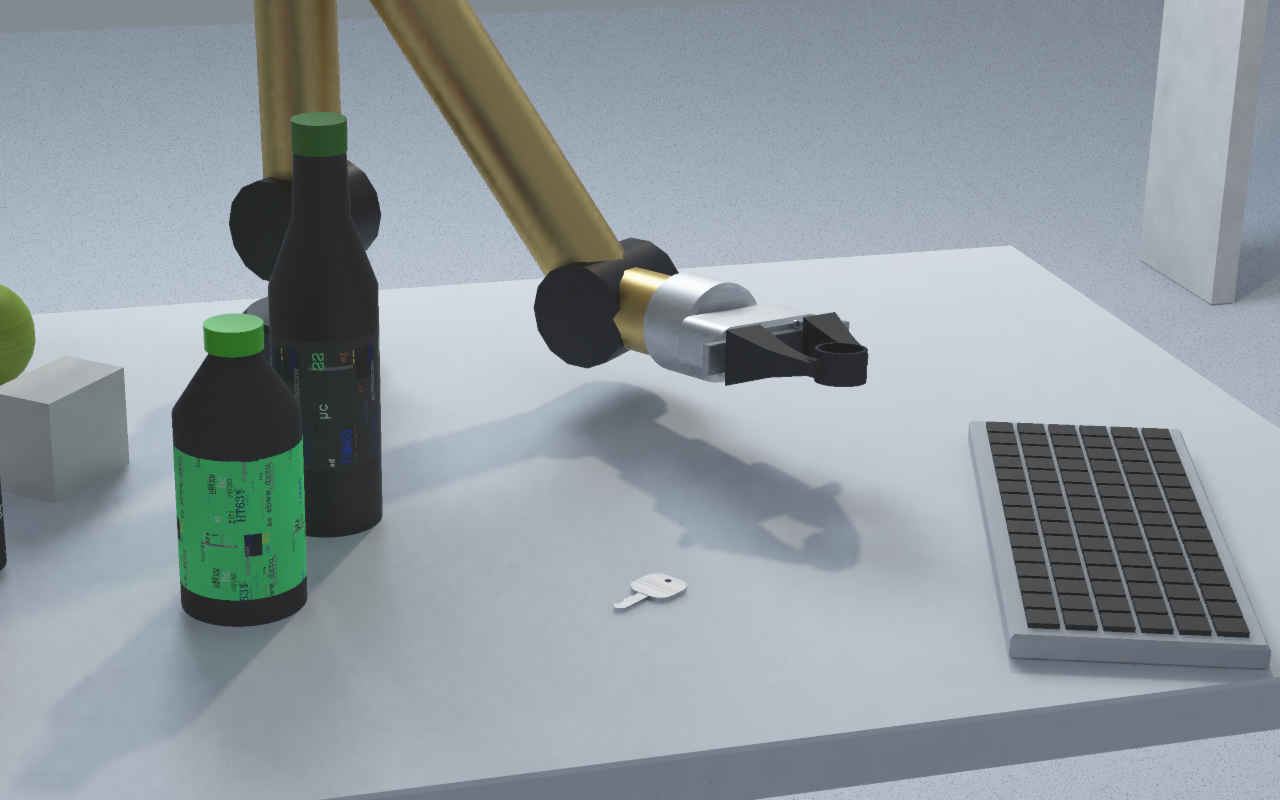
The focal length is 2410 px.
Question: What's the camera depth reading for the block at x=62, y=428? Answer in a sentence.
Answer: The block at x=62, y=428 lies at roughly 1.37m from the camera.

Question: What's the z-distance of the bottle at x=329, y=334 from the camera? Answer in a sentence.
Answer: The estimated depth of the bottle at x=329, y=334 from the camera is 1.30m.

Question: camera distance: pixel x=837, y=683 less than pixel x=790, y=319? Return a boolean.
Answer: True

